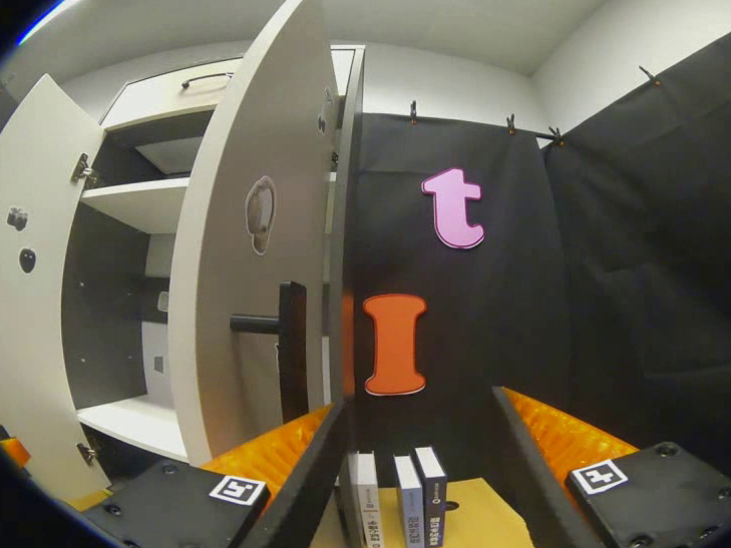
Q: Pixel (x=541, y=56) is how far from the camera? Answer in inches.
A: approximately 59.7 in
Q: Give an estimate of the distance between pixel (x=428, y=311) and pixel (x=499, y=209). Answer in inches.
A: approximately 16.8 in
Q: Note to self: check how much farther pixel (x=499, y=209) is from the camera than pixel (x=384, y=468). Answer in inches.
A: approximately 6.4 in
Q: How much farther from the camera is pixel (x=593, y=214) than pixel (x=653, y=341)? Answer in inches.
A: approximately 9.1 in
Q: Does the gap between the lens and pixel (x=445, y=353) exceed 17 in? (yes/no)
A: yes
Q: Straight-line distance, pixel (x=541, y=56) to pixel (x=593, y=214)? Answer in inches.
A: approximately 71.0 in
Q: Taking depth into account, what's the distance between pixel (x=653, y=341) and pixel (x=445, y=353)? Answer in inches.
A: approximately 23.4 in
